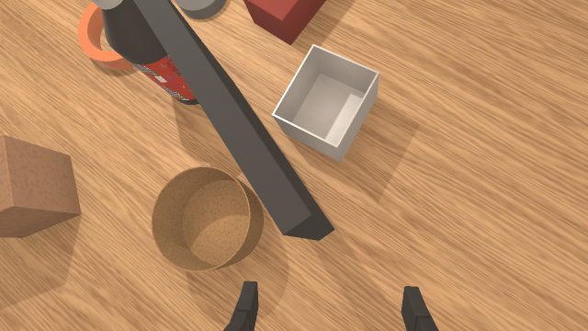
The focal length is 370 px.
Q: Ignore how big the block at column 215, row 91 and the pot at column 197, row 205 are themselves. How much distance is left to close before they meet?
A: 2.8cm
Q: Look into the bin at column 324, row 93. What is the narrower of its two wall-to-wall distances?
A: 6.9cm
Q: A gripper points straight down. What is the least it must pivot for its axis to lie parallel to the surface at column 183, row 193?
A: 4°
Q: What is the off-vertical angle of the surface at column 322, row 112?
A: 90°
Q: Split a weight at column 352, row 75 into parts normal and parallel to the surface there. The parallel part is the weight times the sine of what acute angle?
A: 90°
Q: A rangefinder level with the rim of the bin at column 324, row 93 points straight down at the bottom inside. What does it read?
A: 6.0cm
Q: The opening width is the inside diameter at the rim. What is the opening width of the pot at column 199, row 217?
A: 9.8cm
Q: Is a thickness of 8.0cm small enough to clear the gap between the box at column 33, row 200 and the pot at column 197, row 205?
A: yep
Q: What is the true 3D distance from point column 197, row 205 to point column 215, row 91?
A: 21.0cm
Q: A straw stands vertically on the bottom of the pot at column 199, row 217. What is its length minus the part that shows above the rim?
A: 5.8cm
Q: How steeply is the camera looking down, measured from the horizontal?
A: 74°
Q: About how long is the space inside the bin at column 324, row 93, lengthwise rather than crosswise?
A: 8.0cm
